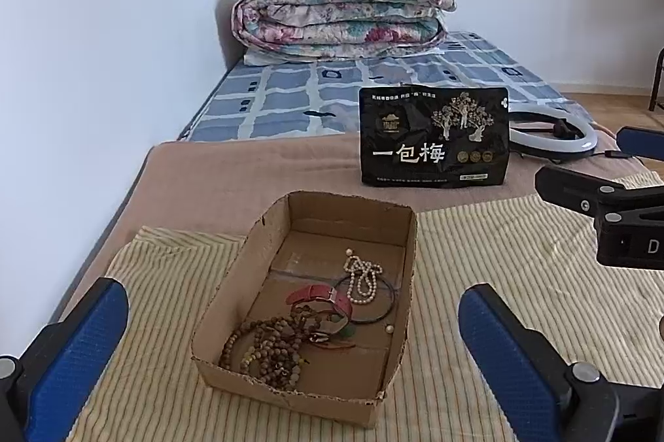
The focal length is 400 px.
* **the black snack bag at x=424, y=136 - width (centimeters):** 15.1
* **the black snack bag at x=424, y=136 range from camera (centimeters):** 58.2
* **camera range to the cardboard box at x=296, y=246 (centimeters):** 49.9
